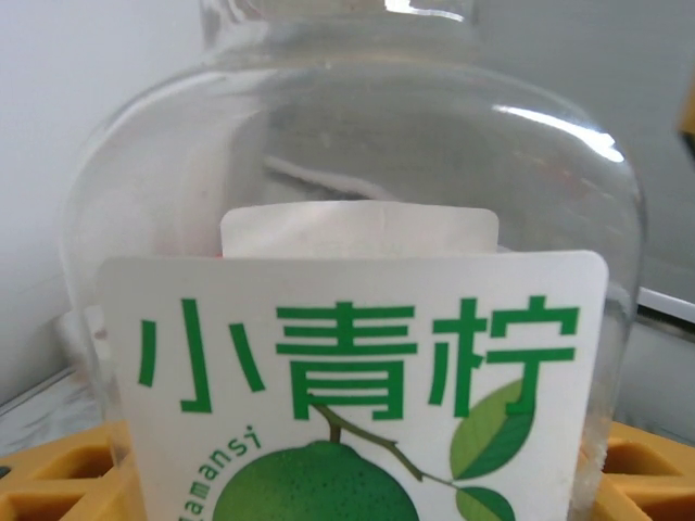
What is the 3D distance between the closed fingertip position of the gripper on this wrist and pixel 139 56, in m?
0.669

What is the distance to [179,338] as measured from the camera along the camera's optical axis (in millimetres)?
52

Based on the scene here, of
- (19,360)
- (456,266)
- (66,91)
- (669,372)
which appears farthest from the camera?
(669,372)

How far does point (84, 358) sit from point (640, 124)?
81.5 cm

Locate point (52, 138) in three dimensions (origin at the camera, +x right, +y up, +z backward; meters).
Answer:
(-0.363, 0.153, -0.530)

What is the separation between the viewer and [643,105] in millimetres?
574

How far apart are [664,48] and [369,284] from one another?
70.2 cm

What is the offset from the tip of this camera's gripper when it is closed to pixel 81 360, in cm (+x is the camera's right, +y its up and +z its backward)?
(-35.1, -9.9, -47.4)

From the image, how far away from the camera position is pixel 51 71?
505mm

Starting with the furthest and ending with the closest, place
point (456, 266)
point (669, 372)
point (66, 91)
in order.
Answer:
point (669, 372) → point (66, 91) → point (456, 266)

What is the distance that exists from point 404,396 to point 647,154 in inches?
27.54

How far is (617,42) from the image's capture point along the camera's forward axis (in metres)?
0.569

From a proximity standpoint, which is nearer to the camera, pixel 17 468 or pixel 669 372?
pixel 17 468

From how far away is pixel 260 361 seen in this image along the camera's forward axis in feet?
0.170

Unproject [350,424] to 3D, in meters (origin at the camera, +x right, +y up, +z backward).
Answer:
(0.001, -0.020, -0.053)

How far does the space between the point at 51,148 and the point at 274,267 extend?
0.618 meters

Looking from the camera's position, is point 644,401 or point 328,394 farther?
point 644,401

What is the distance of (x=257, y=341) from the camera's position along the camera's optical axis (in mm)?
51

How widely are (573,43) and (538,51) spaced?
0.151 ft

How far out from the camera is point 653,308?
685 millimetres

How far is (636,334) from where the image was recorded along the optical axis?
71.1 centimetres

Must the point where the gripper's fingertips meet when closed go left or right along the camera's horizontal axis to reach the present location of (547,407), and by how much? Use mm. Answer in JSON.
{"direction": "right", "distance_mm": 24}

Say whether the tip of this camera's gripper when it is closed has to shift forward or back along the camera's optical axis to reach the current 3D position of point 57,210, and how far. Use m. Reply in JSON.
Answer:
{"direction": "forward", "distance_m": 0.471}

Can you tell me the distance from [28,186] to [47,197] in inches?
1.09

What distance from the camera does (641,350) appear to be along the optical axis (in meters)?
0.716

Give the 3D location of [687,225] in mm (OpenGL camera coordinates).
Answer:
(484, 50, -594)

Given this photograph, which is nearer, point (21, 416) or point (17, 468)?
point (17, 468)
